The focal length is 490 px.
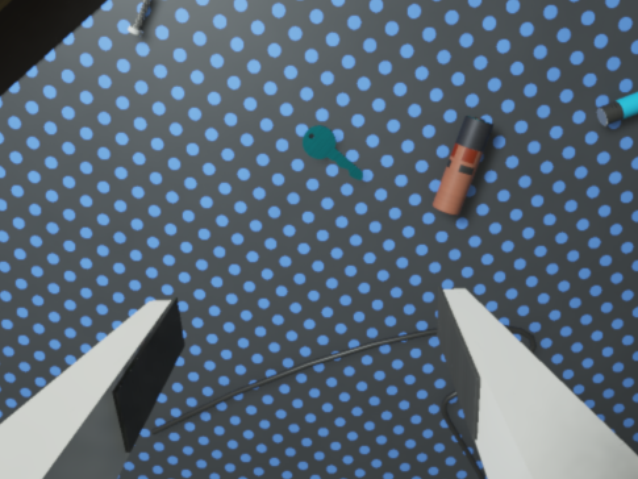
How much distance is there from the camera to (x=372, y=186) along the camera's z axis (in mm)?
374

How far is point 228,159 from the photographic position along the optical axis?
37.3 cm

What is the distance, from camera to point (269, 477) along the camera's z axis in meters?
0.476

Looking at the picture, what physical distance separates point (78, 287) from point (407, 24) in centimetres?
33.2

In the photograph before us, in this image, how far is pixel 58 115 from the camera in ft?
1.209

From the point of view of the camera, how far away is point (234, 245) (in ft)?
1.303

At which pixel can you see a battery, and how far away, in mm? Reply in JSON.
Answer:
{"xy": [462, 165], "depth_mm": 344}

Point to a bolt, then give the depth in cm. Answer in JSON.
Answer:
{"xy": [141, 16], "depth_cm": 33.5}

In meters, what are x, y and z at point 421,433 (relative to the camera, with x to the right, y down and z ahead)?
(0.093, 0.174, 0.451)

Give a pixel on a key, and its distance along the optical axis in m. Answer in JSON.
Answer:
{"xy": [328, 149], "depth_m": 0.362}

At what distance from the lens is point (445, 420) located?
440 mm

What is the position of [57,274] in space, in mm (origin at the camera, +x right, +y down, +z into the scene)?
(-213, 28, 414)

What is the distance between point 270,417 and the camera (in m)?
0.453

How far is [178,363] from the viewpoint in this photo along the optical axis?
43.8 cm
